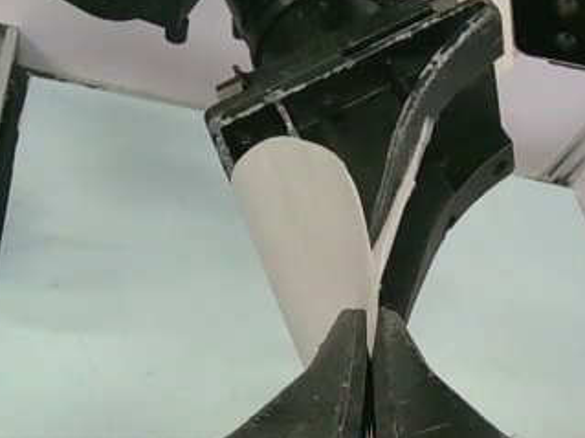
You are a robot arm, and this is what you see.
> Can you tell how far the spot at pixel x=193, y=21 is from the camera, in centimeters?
79.7 cm
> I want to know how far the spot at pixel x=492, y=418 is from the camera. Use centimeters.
68.6 cm
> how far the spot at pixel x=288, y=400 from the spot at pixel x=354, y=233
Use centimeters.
10.7 cm
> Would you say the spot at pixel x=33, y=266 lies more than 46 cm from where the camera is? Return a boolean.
true
